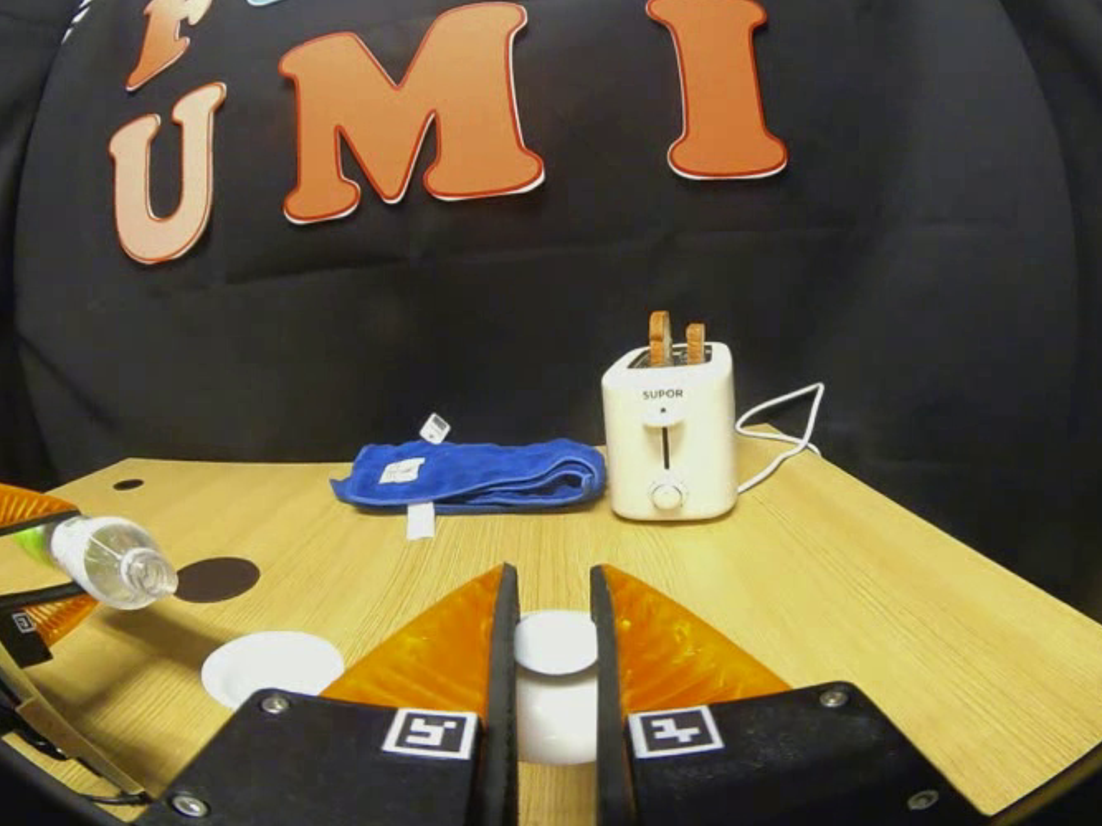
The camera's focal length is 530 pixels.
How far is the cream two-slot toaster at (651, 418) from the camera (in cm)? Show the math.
Actual span ~ 11.4 cm
Edges: (603, 421), (734, 414)
Span in pixels = sqrt((734 - 603)**2 + (421 - 414)**2) = 131 px
Distance from the camera = focal length * actual span / span in pixels = 530 * 11.4 / 131 = 46.1 cm
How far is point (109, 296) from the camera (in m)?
0.719
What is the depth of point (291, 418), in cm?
72.8
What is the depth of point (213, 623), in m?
0.301
